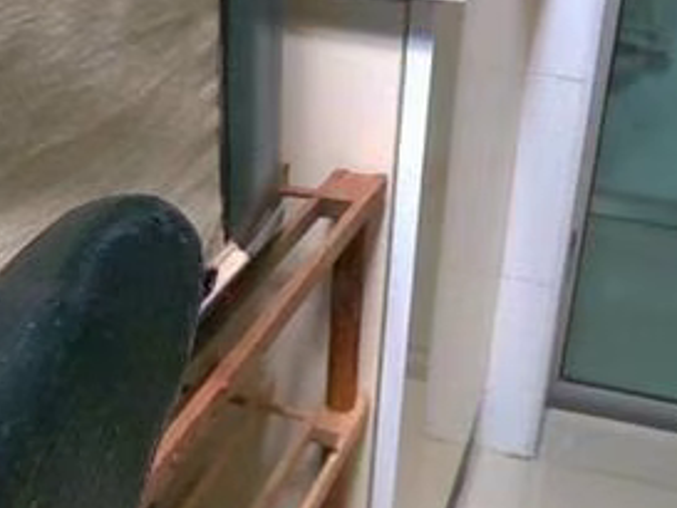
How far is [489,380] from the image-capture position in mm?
1190

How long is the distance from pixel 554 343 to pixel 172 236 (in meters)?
1.116

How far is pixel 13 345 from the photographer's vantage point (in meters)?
0.071

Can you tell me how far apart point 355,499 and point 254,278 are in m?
0.307

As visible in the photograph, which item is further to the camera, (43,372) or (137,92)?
(137,92)

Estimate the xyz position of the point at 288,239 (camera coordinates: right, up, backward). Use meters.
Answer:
(-0.028, 0.011, -0.587)

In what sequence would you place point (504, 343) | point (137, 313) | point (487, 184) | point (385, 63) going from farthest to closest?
1. point (504, 343)
2. point (487, 184)
3. point (385, 63)
4. point (137, 313)

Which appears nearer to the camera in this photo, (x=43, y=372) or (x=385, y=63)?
(x=43, y=372)

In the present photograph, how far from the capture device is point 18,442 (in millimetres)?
66

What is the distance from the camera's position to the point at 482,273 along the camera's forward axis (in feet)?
3.246

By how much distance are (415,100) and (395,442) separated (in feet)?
0.920

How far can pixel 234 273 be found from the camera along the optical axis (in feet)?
1.601

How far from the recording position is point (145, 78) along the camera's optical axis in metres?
0.367

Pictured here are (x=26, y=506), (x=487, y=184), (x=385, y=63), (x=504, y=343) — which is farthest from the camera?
(x=504, y=343)

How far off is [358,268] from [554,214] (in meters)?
0.472

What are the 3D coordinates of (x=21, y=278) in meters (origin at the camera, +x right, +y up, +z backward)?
(-0.024, -0.002, -0.079)

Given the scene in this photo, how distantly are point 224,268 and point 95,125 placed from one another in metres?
0.145

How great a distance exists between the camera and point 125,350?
85 millimetres

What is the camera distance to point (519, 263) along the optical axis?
3.670ft

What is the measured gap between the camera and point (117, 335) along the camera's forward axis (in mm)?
83

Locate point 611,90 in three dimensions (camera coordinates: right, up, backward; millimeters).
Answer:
(335, 203, -1187)

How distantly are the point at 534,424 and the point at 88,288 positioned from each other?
1.177 metres

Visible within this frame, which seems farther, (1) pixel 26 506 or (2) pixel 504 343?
(2) pixel 504 343
